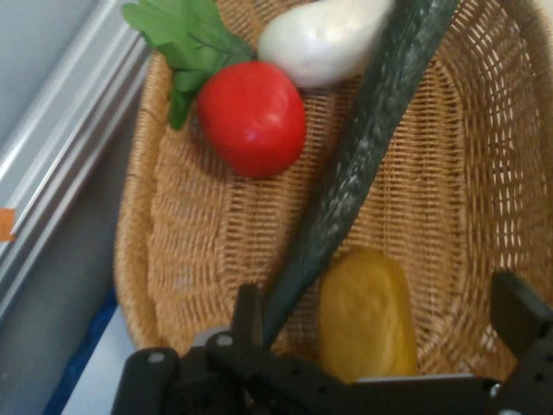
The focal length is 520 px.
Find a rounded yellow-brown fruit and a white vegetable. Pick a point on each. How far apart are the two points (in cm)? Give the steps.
Rounded yellow-brown fruit: pixel (365, 320), depth ~ 28.6 cm
White vegetable: pixel (320, 42), depth ~ 36.1 cm
Gap across the image ~ 17.6 cm
Depth gap = 36.1 - 28.6 = 7.5 cm
Distance = sqrt(gap across the image**2 + depth gap**2) = sqrt(17.6**2 + 7.5**2) = 19.1 cm
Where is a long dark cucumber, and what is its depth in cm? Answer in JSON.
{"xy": [417, 26], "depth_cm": 33.2}
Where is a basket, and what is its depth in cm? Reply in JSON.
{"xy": [458, 207], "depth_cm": 36.2}
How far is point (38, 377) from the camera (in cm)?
43.5
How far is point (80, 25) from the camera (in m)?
0.441
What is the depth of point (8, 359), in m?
0.407
